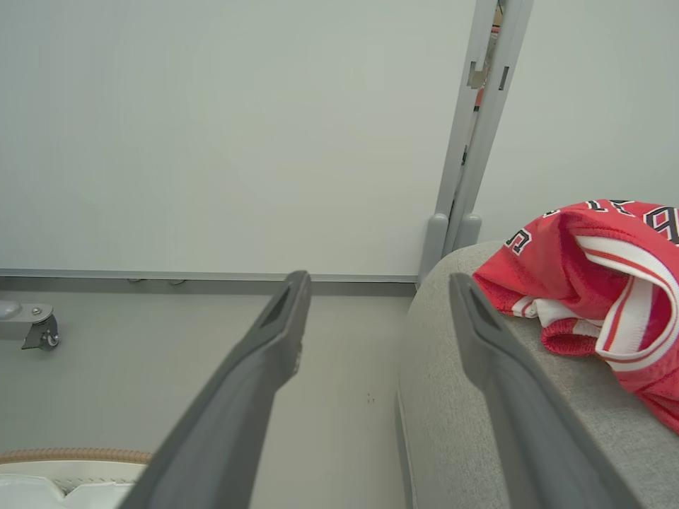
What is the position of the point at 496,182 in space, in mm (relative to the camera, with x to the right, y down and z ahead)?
(296, -136, 638)

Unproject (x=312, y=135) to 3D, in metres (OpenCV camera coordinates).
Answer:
(-0.044, -0.200, 0.588)

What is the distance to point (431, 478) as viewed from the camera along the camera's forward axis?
1.042 ft

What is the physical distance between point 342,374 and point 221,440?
24.07 inches

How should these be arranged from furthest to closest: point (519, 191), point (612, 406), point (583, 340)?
point (519, 191)
point (583, 340)
point (612, 406)

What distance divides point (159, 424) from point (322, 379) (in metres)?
0.268

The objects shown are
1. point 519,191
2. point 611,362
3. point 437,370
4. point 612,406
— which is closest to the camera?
point 611,362

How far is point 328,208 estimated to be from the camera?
667mm

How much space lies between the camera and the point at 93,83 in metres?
0.542

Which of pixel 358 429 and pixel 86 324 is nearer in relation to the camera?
pixel 358 429

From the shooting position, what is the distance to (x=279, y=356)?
87 mm

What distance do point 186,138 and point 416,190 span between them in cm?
40.6

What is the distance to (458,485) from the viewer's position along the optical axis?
0.264m

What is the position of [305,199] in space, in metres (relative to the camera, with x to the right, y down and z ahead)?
(-0.063, -0.103, 0.656)

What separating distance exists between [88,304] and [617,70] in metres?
1.108

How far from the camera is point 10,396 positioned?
1.996 ft

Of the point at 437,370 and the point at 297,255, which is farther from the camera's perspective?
the point at 297,255

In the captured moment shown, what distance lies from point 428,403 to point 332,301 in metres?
0.464

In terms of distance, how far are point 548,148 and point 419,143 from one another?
0.237m

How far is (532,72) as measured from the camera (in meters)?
0.527

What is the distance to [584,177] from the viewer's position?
62.7cm

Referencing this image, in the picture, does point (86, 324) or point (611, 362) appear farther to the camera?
point (86, 324)

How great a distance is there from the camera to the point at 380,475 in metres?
0.507
